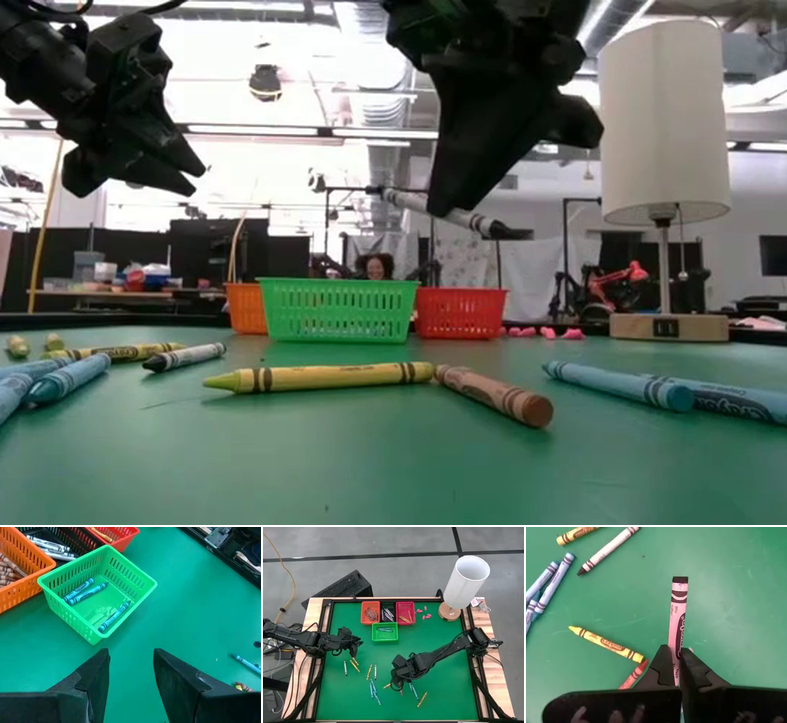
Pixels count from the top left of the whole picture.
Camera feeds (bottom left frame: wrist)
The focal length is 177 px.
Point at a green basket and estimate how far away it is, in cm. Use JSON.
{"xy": [97, 595], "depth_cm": 30.7}
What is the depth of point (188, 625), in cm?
35.2
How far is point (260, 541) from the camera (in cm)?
52.4
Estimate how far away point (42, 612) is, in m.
0.261
